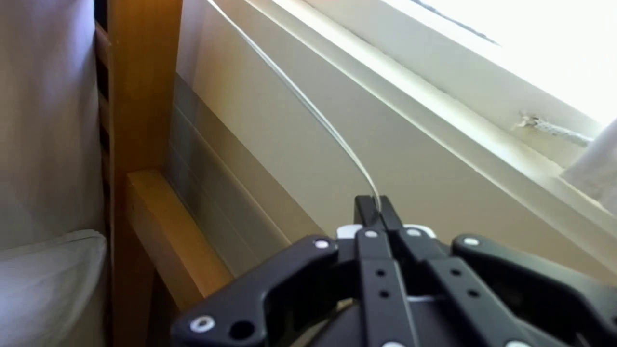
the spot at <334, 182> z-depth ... 32.2 cm.
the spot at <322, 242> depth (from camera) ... 12.1 cm.
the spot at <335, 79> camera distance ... 30.1 cm.
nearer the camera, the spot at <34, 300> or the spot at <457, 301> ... The spot at <457, 301>.
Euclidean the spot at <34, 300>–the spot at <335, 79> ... 53.6 cm.
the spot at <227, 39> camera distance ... 39.7 cm.
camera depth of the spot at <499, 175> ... 22.9 cm.
